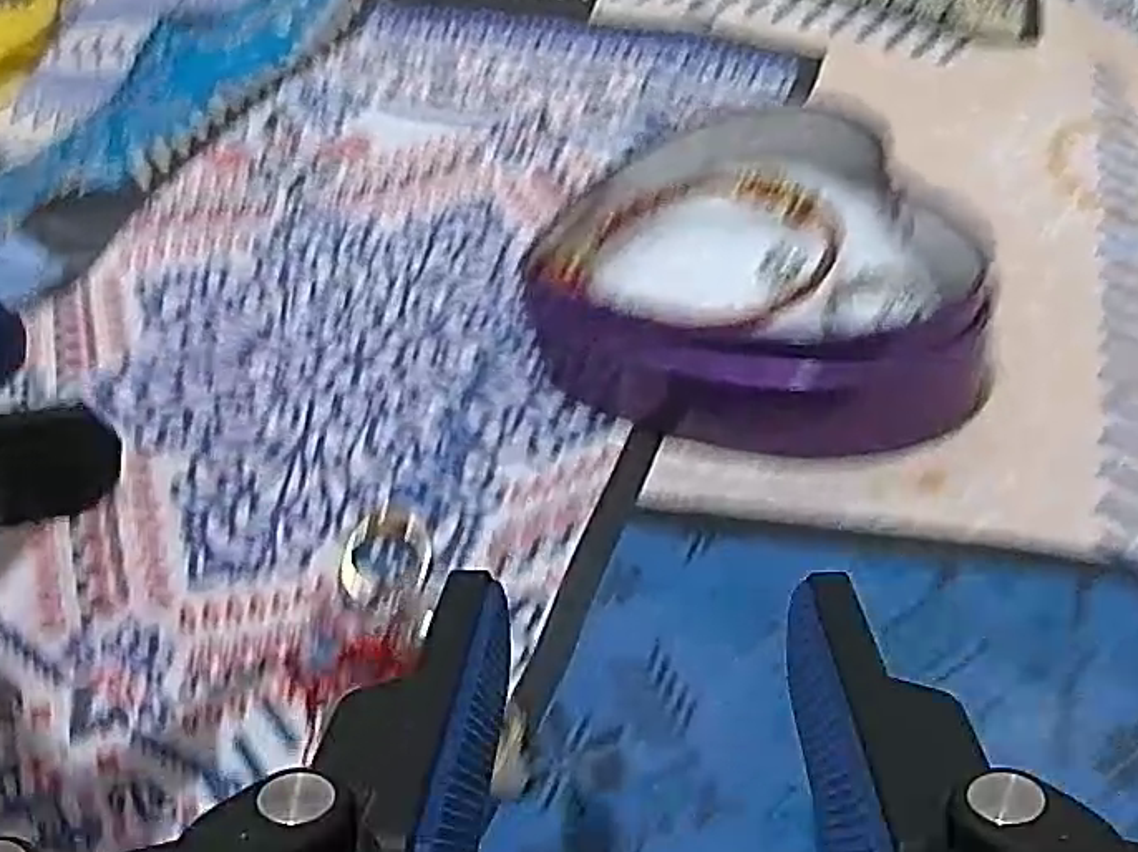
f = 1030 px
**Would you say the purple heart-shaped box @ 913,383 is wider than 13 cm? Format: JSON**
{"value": false}

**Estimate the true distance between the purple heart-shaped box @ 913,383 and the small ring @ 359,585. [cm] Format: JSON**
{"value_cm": 11.9}

